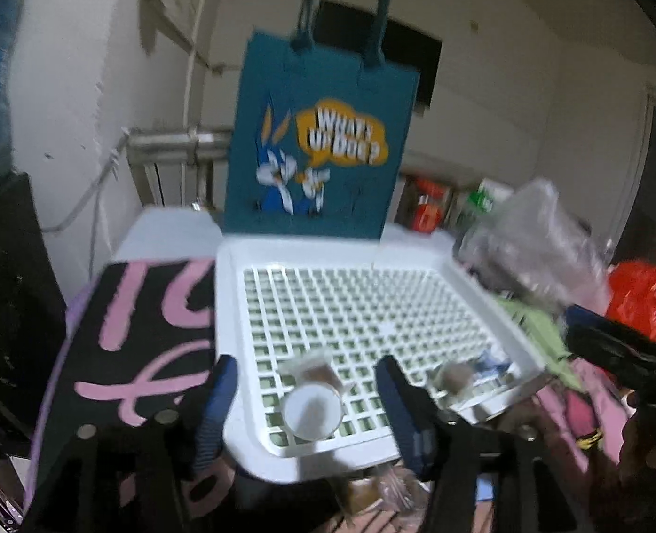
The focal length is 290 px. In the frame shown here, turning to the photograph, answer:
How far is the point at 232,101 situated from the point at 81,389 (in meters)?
1.469

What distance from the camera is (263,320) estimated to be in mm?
250

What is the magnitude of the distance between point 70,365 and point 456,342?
371 millimetres

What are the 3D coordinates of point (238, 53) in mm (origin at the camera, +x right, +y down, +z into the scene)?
(-419, -1077, 1103)

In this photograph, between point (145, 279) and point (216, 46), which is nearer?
point (145, 279)

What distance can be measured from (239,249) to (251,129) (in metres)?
0.167

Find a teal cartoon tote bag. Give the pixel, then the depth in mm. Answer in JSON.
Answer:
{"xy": [320, 141], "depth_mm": 389}

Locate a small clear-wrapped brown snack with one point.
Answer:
(313, 372)

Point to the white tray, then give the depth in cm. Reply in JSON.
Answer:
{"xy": [235, 442], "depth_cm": 12.9}

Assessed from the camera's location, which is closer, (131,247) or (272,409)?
(272,409)

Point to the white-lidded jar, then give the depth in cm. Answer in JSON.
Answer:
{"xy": [312, 412], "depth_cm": 16.0}

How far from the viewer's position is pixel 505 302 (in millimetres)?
401

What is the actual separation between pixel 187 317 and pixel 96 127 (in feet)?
0.876

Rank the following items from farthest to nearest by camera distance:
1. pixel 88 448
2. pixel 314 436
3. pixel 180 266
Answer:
pixel 180 266, pixel 314 436, pixel 88 448

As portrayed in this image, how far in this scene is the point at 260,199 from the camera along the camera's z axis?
40.1 centimetres

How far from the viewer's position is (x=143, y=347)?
199 millimetres

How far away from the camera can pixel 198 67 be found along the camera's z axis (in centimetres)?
84.5

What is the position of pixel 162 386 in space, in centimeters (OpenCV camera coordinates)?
(-12.3, 8.8, 17.6)

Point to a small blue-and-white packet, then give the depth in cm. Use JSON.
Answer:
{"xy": [492, 362], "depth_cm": 23.2}

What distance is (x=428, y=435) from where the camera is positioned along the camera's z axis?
6.6cm

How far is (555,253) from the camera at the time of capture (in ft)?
1.255

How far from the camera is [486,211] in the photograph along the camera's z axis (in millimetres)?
494
